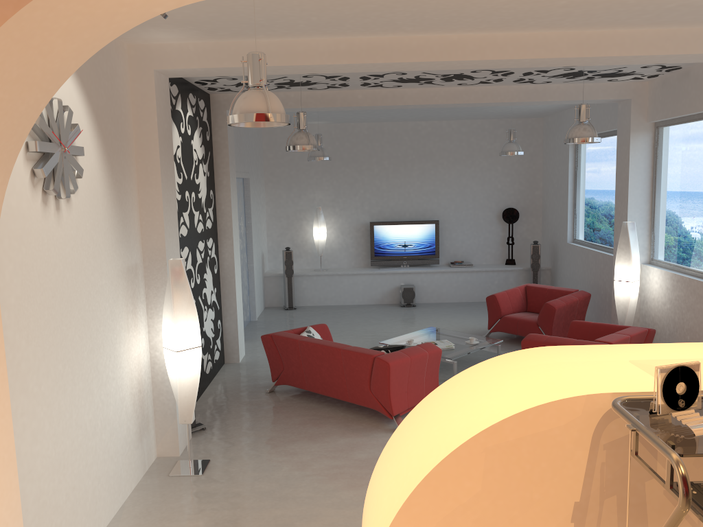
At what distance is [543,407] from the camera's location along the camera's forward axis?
1744 millimetres

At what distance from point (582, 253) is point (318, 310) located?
186 inches

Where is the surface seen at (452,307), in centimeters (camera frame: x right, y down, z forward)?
(189, 81, 1134)

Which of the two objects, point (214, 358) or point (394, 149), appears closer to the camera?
point (214, 358)

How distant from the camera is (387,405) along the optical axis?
18.9ft

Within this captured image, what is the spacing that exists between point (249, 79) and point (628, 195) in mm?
5949

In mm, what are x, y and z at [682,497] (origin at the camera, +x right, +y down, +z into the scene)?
(708, 501, 1304)

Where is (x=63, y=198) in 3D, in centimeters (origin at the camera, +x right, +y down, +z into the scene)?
(-174, -39, 369)

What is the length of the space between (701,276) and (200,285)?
221 inches

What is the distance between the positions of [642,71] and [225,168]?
5.05 metres

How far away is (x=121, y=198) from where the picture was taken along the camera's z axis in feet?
15.4

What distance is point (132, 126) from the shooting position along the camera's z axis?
4.98m

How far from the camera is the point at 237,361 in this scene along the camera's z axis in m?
8.14

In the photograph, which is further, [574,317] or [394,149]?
[394,149]

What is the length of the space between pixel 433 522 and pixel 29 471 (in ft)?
8.30

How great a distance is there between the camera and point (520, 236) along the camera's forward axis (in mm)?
12186

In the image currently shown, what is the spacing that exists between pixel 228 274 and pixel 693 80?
5.89 meters

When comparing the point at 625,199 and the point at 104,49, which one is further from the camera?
the point at 625,199

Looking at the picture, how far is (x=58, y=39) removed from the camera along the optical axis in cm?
187

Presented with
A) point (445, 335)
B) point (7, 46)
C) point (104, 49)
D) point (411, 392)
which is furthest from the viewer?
point (445, 335)

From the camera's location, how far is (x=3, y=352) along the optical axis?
88.2 inches

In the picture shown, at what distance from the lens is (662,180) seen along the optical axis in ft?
24.8

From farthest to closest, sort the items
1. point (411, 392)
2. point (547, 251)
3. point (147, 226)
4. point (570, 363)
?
1. point (547, 251)
2. point (411, 392)
3. point (147, 226)
4. point (570, 363)
